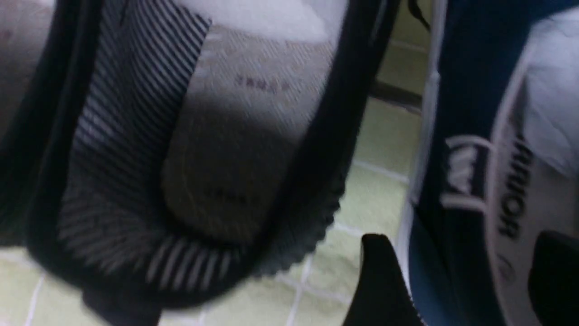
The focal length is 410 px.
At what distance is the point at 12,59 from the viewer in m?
0.248

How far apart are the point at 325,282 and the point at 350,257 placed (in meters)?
0.021

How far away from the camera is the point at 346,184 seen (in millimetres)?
252

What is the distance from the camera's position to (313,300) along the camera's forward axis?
0.805 ft

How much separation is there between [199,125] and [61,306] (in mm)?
127

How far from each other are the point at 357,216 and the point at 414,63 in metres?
0.102

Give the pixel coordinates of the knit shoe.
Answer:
(203, 158)

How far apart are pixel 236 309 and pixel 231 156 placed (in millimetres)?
91

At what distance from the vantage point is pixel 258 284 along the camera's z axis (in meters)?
0.247

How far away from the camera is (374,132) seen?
0.255m

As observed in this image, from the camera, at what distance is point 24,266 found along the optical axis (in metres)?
0.232

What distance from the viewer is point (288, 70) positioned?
25.0 cm

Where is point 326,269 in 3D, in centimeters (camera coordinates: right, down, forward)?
(2.2, 6.2, 24.7)

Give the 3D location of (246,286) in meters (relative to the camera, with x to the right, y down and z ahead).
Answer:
(-0.026, 0.072, 0.246)

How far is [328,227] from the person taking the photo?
0.250m
